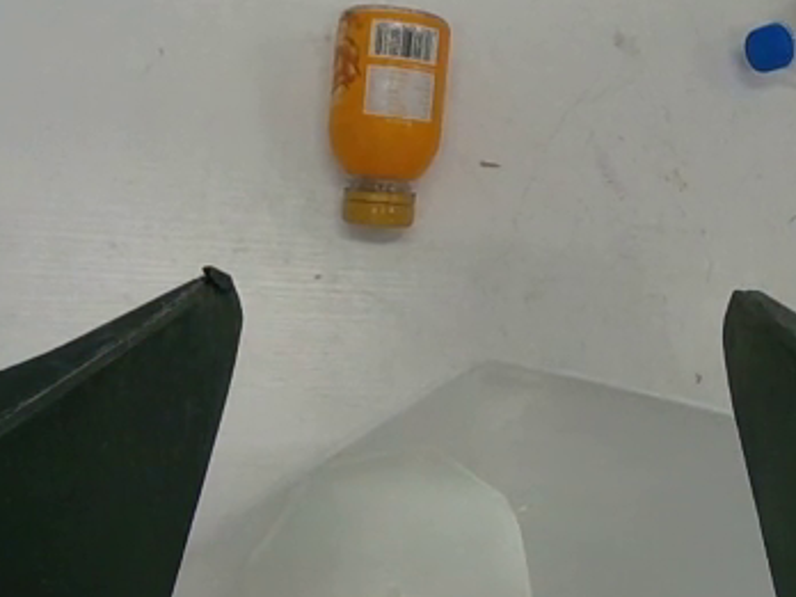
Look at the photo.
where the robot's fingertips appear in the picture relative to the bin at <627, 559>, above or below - Above.
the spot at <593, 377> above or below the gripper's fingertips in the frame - Below.
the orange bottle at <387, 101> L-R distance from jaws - Left 6.2 centimeters.
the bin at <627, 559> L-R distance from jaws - Right 7.3 centimeters.
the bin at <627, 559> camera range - 51.9 centimeters.
